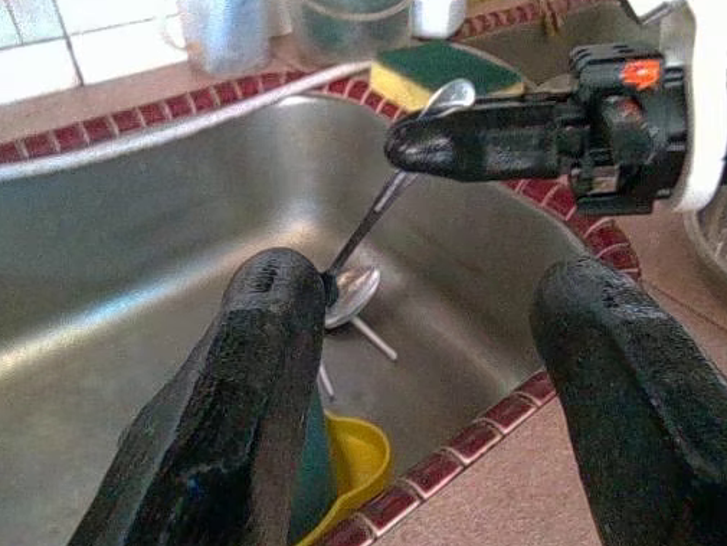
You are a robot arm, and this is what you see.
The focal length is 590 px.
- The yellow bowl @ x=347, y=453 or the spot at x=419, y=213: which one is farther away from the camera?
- In this photo, of the yellow bowl @ x=347, y=453 and the spot at x=419, y=213, the more distant one is the spot at x=419, y=213.
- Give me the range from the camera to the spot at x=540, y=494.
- Seen from the camera, the spot at x=540, y=494 lies at a depth of 19.1 cm.
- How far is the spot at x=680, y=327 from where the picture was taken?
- Seen from the camera, the spot at x=680, y=327 lies at a depth of 7.7 cm.
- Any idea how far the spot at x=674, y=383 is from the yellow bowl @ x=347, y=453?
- The direct distance between the spot at x=674, y=383 and the yellow bowl @ x=347, y=453 works out to 27.9 cm.
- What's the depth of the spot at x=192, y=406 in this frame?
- The estimated depth of the spot at x=192, y=406 from the camera is 6.5 cm.
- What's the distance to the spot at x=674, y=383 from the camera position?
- From the viewpoint of this photo, the spot at x=674, y=383 is 6.7 cm away.
